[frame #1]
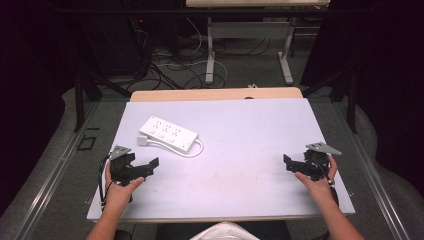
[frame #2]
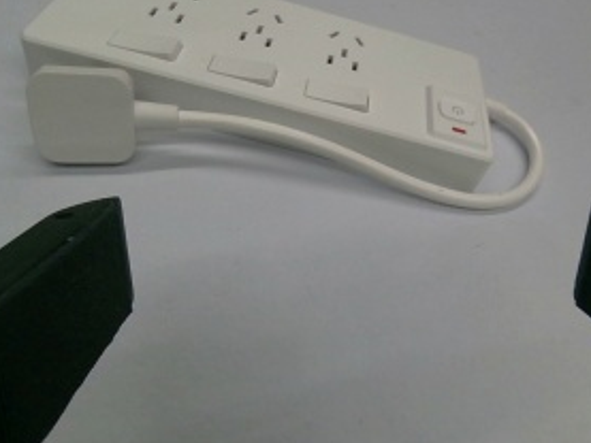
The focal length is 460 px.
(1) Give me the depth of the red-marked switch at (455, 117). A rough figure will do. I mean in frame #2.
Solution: 213 mm
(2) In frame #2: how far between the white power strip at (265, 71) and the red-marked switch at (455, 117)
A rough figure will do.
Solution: 91 mm
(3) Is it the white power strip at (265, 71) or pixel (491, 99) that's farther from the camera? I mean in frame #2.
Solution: Pixel (491, 99)
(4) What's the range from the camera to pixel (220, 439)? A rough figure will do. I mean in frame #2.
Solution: 142 mm
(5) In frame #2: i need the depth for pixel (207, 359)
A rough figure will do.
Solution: 156 mm
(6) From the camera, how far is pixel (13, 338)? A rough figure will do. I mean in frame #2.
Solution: 63 mm
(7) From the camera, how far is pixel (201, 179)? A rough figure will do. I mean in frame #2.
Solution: 200 mm
